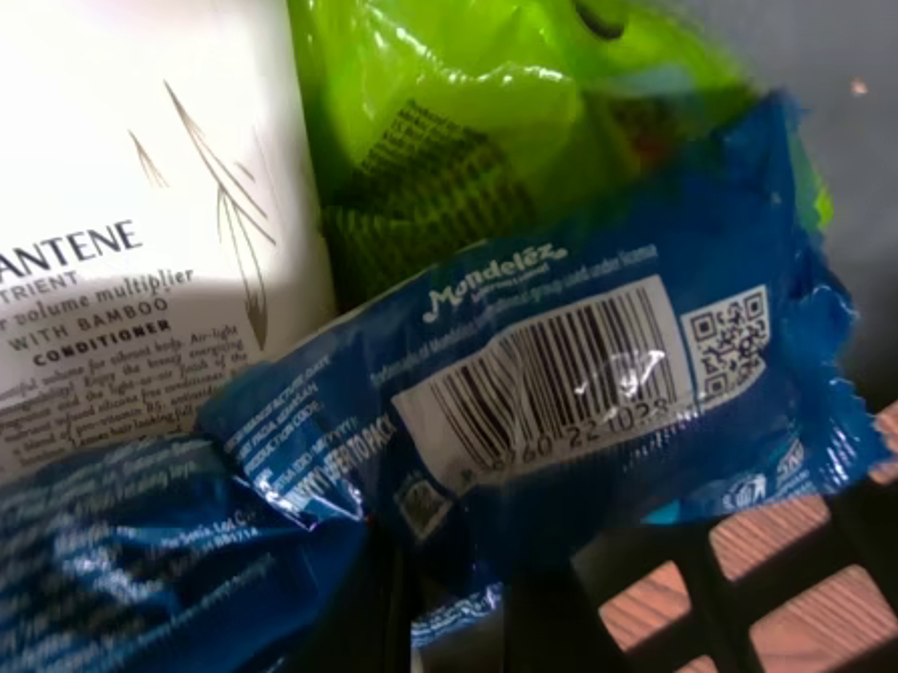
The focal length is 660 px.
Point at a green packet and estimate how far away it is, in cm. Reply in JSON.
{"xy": [502, 81], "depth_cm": 9.2}
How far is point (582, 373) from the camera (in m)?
0.08
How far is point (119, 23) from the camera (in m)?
0.08
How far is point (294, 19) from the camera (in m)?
0.09
